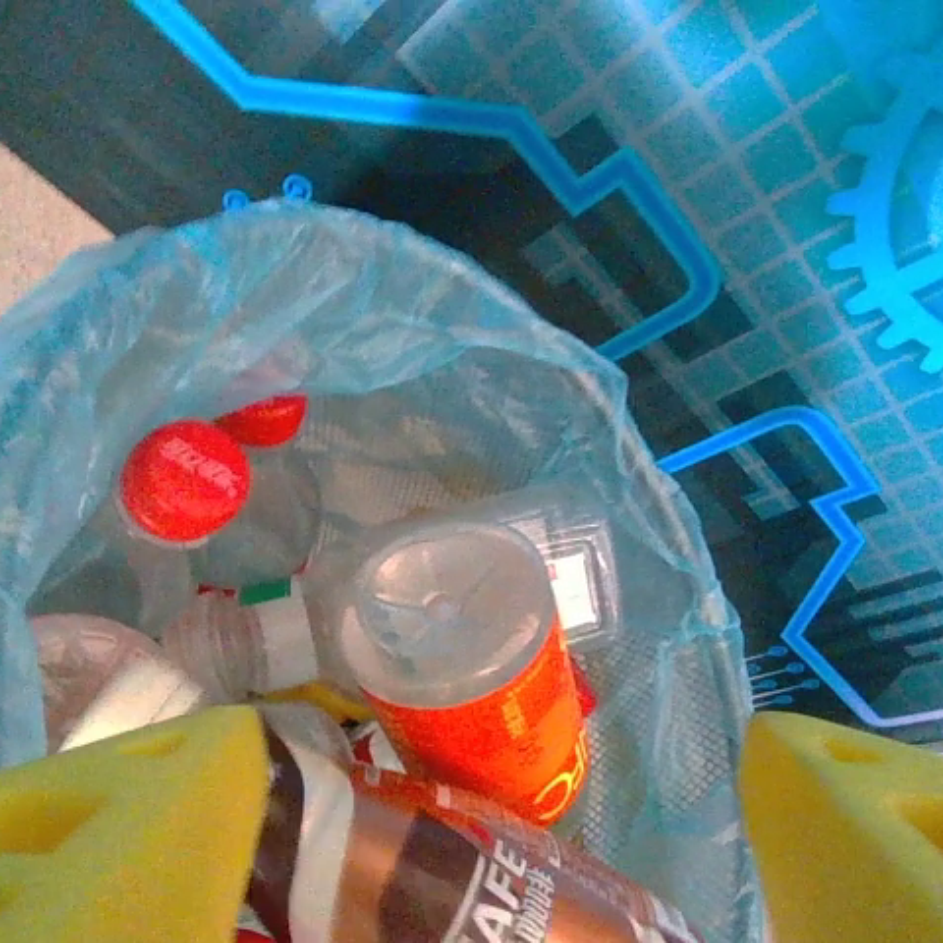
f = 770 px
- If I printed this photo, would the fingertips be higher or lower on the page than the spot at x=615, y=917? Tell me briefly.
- The fingertips are higher in the photo.
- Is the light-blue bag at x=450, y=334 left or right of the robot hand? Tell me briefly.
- Left.
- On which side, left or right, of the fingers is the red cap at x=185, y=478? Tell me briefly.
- left
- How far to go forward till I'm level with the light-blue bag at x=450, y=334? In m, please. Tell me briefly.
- Approx. 0.17 m.
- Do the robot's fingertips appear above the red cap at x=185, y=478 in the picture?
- No.
